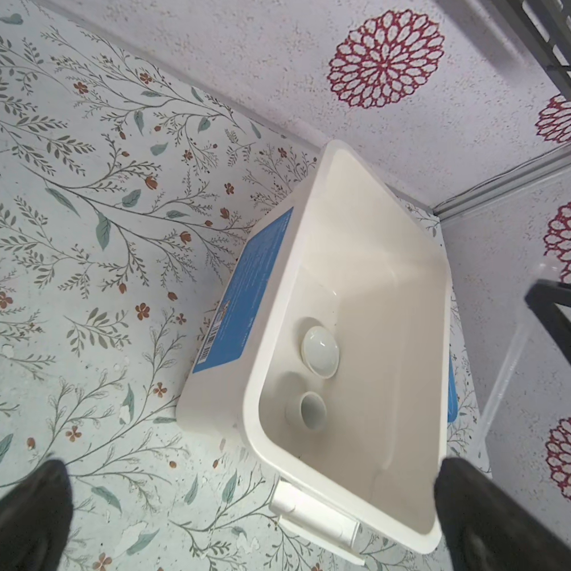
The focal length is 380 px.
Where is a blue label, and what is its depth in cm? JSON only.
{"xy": [229, 332], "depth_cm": 38.5}
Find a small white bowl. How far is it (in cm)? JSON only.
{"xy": [319, 352], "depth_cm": 53.0}
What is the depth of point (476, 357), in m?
0.83
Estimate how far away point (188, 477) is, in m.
0.39
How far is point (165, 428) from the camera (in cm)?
39.3
